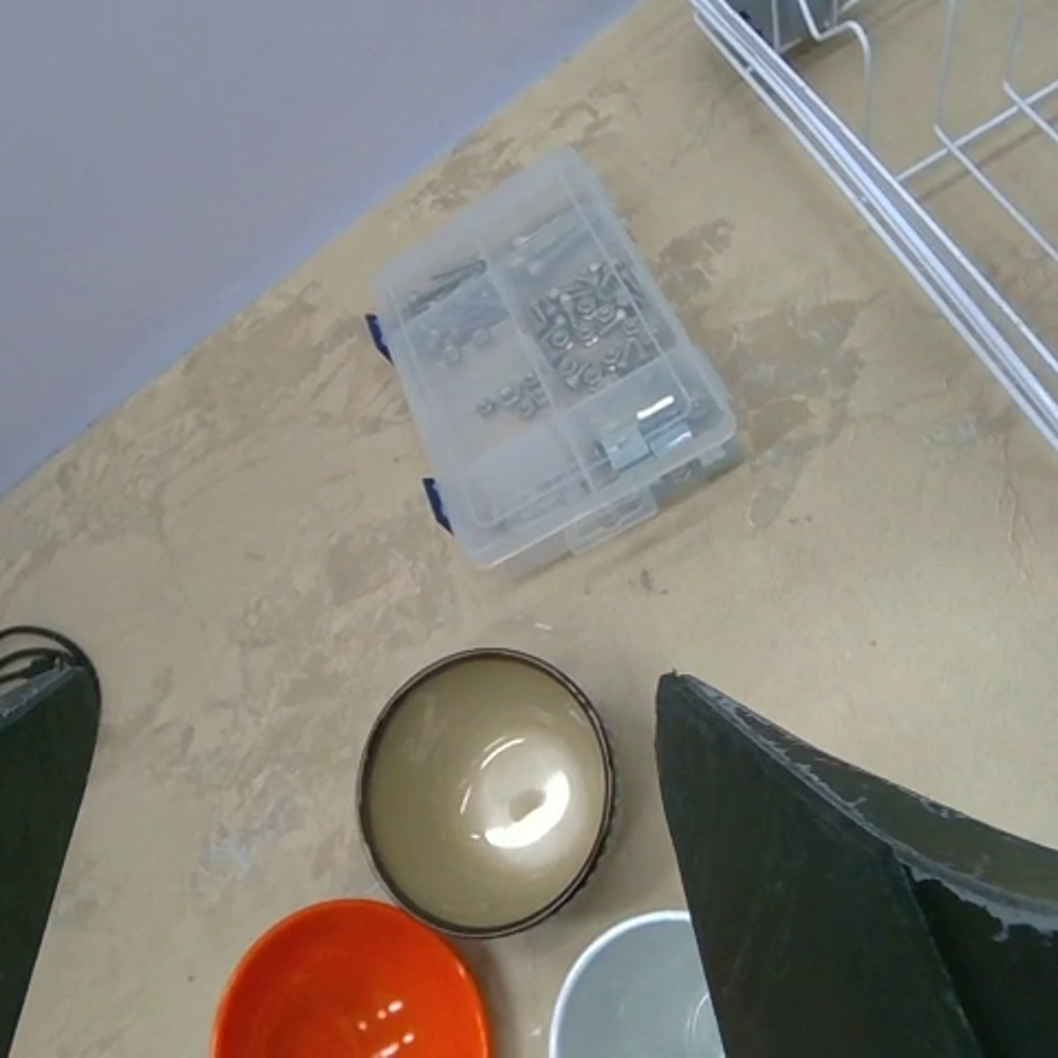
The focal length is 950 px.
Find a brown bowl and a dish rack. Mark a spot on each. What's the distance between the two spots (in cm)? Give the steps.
Brown bowl: at (486, 761), depth ≈ 42.9 cm
Dish rack: at (1056, 142), depth ≈ 41.4 cm
Difference across the image ≈ 37.2 cm
Depth difference = 42.9 − 41.4 = 1.5 cm
Total distance = √(difference across the image² + depth difference²) = √(37.2² + 1.5²) = 37.2 cm
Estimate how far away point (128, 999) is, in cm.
49.7
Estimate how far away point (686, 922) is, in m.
0.281
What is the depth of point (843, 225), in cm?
45.2
